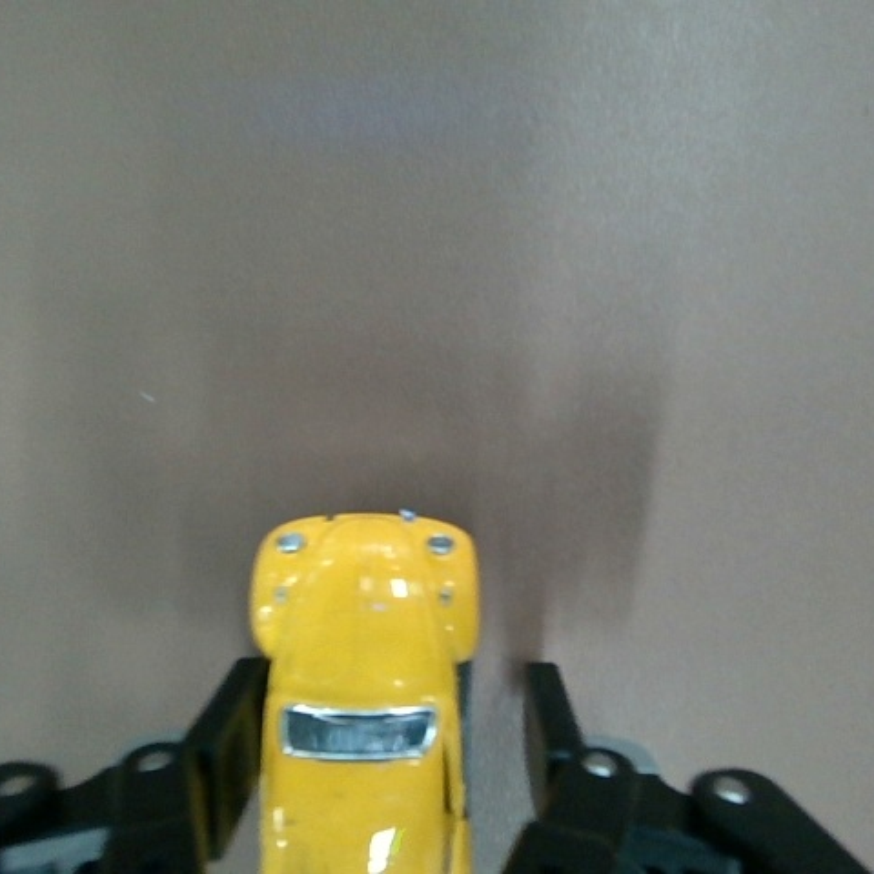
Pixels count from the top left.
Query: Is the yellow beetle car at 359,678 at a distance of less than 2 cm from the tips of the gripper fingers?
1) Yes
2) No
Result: 2)
